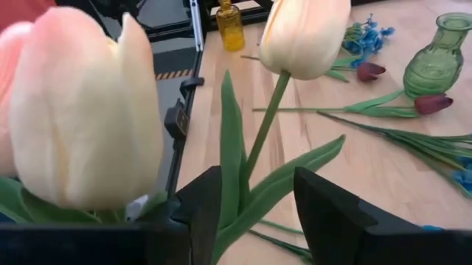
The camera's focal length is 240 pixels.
**To get my fingers lined up with the cream-yellow tulip located at column 85, row 125, which way and how far do I move sideways?**
left: 4.2 centimeters

**What's the gripper-frame vertical offset between the gripper's line and the green vase located at column 435, row 65?**
up: 2.5 centimeters

**How far are the pincers' tips from the dark red tulip located at column 431, row 103?**
approximately 41.3 centimeters

**Checking: how far is the cream-yellow tulip located at column 85, row 125 from my camera right now?**
approximately 4.9 centimeters

**Check the wrist cam and decide if the hand goes up or down to aim at the cream-yellow tulip located at column 85, row 125.**
up

**how far do the fingers have to go forward to get to the green vase located at column 435, row 65**
approximately 29.4 centimeters

